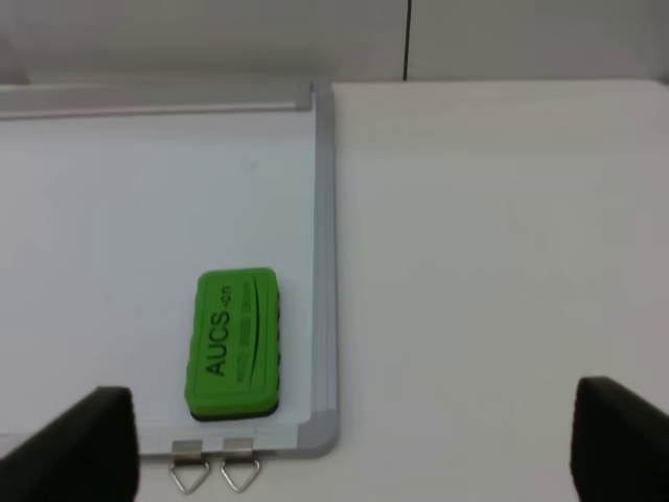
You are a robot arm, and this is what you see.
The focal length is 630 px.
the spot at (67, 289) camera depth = 48.2 centimetres
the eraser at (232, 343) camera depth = 41.6 centimetres
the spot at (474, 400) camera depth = 40.4 centimetres
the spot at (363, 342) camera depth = 43.6 centimetres
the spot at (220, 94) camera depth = 62.0 centimetres
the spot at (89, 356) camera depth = 44.3 centimetres
